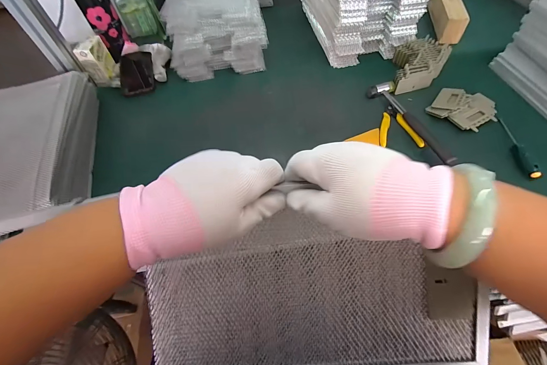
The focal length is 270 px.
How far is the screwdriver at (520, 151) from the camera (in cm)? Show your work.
Opposite edges: (496, 115), (542, 175)
Real size across the view ≈ 13.7 cm
Size in pixels = √((542 − 496)² + (175 − 115)²) = 76 px
Depth = focal length × real size / size in pixels = 270 × 13.7 / 76 = 48.7 cm
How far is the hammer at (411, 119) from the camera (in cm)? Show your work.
Opposite edges: (371, 86), (458, 162)
Real size across the view ≈ 22.9 cm
Size in pixels = √((458 − 371)² + (162 − 86)²) = 116 px
Depth = focal length × real size / size in pixels = 270 × 22.9 / 116 = 53.3 cm
